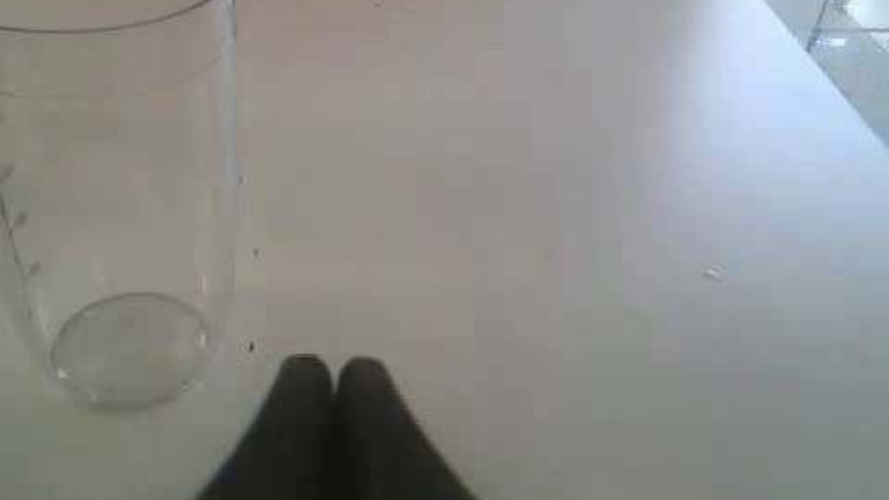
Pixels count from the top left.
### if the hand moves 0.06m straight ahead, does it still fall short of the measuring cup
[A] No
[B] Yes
[B] Yes

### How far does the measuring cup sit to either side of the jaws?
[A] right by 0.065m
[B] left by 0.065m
[B] left by 0.065m

